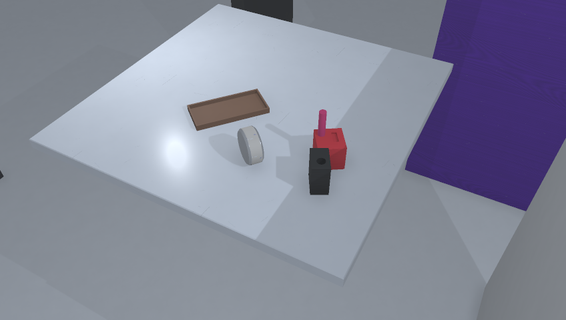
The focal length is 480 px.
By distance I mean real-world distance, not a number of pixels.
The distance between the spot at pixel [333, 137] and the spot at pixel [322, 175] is 123 millimeters.
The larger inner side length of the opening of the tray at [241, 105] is 182 millimeters.
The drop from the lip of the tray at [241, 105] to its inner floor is 11 millimeters.
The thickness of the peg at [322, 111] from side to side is 17 millimeters.
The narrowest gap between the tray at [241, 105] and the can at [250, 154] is 105 millimeters.
